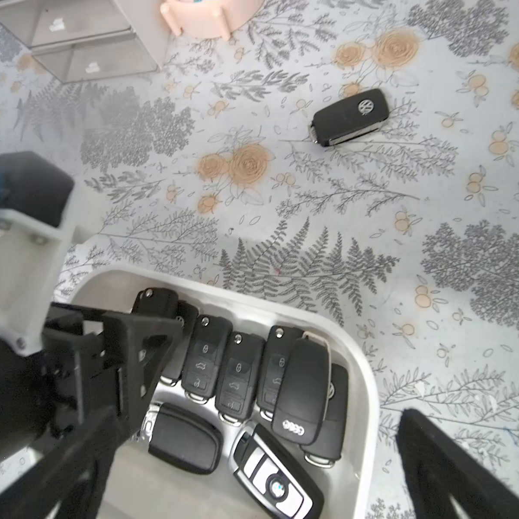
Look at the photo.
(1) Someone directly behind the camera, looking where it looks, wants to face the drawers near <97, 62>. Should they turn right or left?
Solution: left
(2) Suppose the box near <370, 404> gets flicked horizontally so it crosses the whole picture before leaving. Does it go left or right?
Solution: left
